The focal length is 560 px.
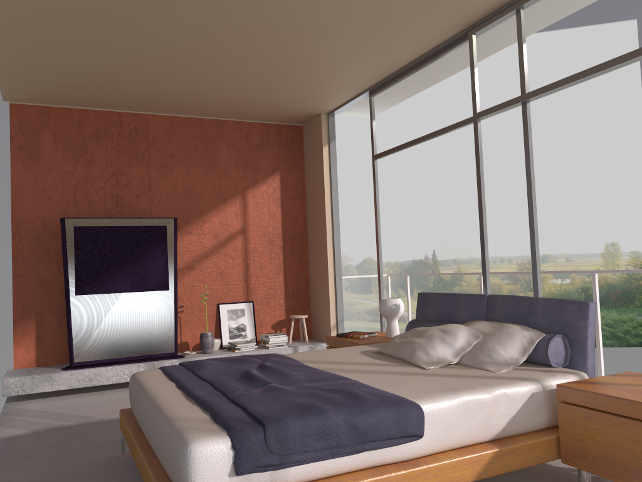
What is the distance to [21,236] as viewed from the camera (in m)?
6.02

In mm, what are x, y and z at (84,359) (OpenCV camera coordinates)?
(-2450, 1226, 5770)

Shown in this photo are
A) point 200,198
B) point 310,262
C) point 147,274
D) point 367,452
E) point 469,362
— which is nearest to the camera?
point 367,452

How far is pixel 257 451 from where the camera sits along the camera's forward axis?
2171 millimetres

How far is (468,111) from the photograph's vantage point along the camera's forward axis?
23.1m

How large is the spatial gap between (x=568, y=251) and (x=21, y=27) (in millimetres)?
21523

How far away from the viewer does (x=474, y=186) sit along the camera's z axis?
22.9 meters

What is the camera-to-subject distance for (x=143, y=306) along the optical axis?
239 inches

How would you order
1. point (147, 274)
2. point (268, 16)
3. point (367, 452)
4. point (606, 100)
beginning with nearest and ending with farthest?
1. point (367, 452)
2. point (268, 16)
3. point (147, 274)
4. point (606, 100)

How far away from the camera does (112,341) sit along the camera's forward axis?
232 inches

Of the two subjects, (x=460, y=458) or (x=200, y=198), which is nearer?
(x=460, y=458)

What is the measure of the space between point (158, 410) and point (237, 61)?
3.54 m

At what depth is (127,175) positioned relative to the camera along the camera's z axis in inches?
257

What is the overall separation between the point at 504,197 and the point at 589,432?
21135 millimetres

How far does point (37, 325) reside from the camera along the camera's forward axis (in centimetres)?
604

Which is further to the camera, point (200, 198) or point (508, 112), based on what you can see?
point (508, 112)

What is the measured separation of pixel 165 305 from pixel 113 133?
6.96ft

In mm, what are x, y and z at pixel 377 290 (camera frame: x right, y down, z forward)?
(2399, 2104, 23771)

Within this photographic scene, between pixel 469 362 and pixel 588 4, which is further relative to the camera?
pixel 588 4

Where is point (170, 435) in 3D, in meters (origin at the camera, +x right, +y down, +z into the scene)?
(-0.63, 0.81, 2.32)

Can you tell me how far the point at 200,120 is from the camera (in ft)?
22.8

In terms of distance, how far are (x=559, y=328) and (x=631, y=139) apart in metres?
21.6

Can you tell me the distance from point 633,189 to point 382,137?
1008 centimetres
